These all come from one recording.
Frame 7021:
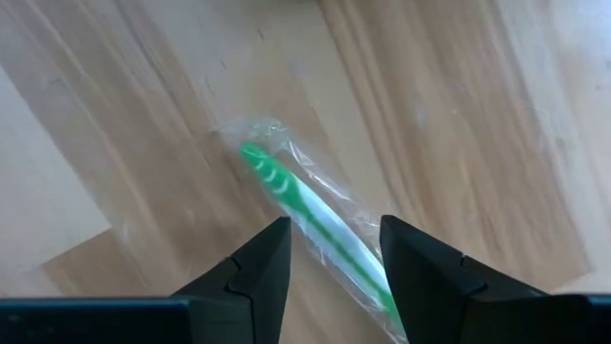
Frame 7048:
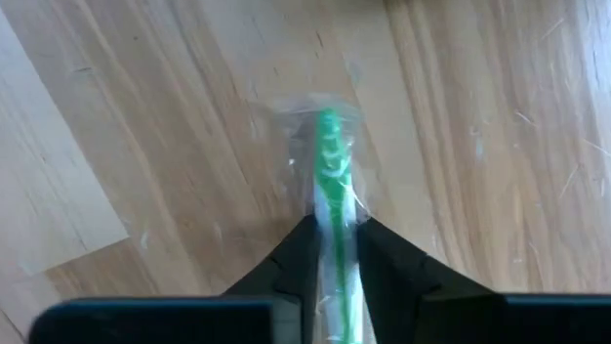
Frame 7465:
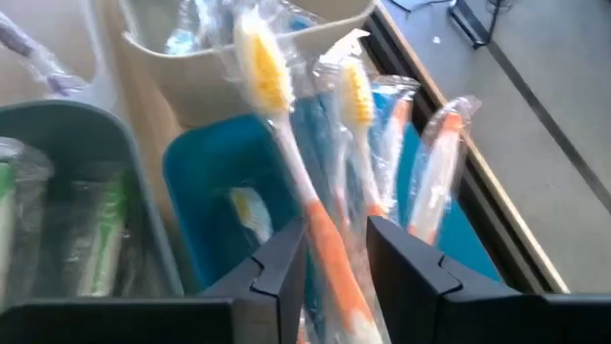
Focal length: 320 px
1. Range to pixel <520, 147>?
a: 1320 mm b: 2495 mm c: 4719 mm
a: 1320 mm
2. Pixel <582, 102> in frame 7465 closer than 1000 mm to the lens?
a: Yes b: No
b: No
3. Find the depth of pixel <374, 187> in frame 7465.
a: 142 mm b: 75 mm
a: 142 mm
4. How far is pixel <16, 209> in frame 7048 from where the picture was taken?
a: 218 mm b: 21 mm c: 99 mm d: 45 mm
c: 99 mm
